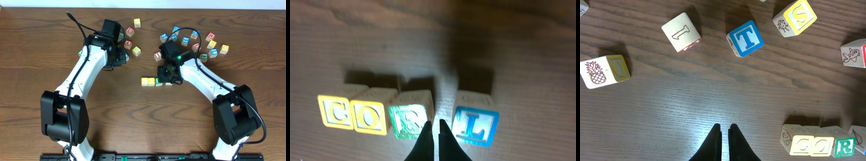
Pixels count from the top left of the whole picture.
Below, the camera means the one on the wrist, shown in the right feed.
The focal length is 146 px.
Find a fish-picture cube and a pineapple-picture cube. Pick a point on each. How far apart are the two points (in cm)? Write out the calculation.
Fish-picture cube: at (855, 53), depth: about 18.3 cm
Pineapple-picture cube: at (604, 71), depth: about 15.0 cm
Offset in the image plane: about 29.3 cm
Depth offset = 18.3 - 15.0 = 3.3 cm
Distance = sqrt(offset in the image plane^2 + depth offset^2) = sqrt(29.3^2 + 3.3^2) = 29.5 cm
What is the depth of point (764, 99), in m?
0.21
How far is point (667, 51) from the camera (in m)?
0.18
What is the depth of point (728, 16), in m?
0.18
